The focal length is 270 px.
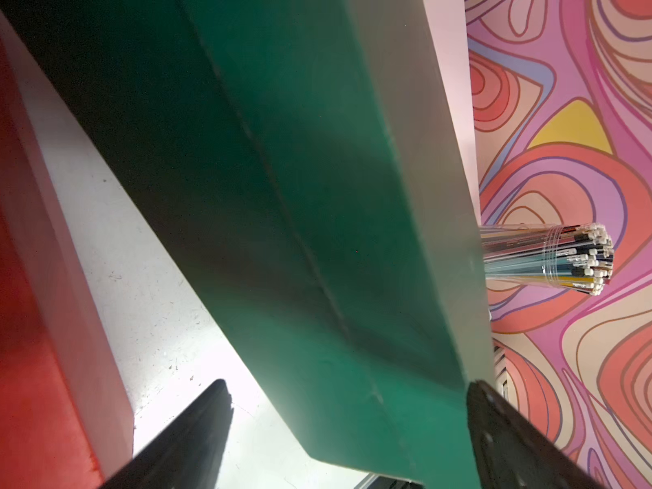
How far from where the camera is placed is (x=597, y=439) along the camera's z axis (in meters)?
0.450

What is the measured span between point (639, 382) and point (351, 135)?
0.617m

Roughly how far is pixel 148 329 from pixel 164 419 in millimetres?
73

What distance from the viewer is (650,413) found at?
0.384 metres

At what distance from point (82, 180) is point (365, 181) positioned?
22.6 centimetres

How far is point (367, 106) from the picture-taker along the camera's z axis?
0.065 metres

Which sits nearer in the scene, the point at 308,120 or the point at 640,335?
the point at 308,120

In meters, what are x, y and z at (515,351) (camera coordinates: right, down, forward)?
(0.396, 0.209, 0.545)

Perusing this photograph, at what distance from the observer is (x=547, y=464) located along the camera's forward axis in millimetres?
58

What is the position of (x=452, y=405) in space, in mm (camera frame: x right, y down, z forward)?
(49, 58, 102)

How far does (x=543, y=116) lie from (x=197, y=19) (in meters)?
0.563

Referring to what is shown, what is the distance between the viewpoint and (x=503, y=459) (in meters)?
0.073

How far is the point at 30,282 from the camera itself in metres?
0.111

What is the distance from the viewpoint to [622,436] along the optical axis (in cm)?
41.9

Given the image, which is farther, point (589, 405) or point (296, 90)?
point (589, 405)

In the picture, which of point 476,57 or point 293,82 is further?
point 476,57

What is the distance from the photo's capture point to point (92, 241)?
21.0 cm
